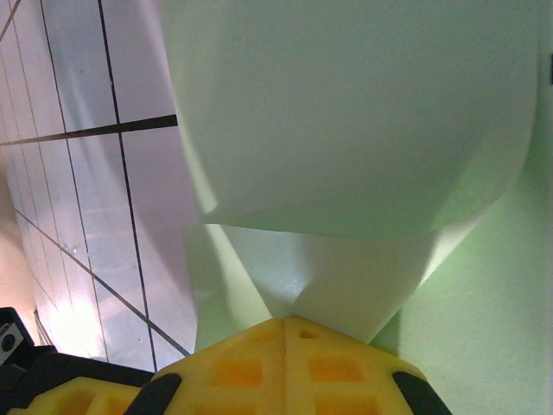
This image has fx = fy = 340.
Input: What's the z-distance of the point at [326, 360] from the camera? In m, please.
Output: 0.070 m
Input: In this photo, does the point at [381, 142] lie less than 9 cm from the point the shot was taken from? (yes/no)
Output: Yes
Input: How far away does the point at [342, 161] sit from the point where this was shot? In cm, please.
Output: 7.2 cm
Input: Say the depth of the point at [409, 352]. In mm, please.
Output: 69 mm
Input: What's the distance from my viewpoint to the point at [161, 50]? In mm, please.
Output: 117 mm
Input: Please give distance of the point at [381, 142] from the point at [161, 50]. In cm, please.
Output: 9.0 cm
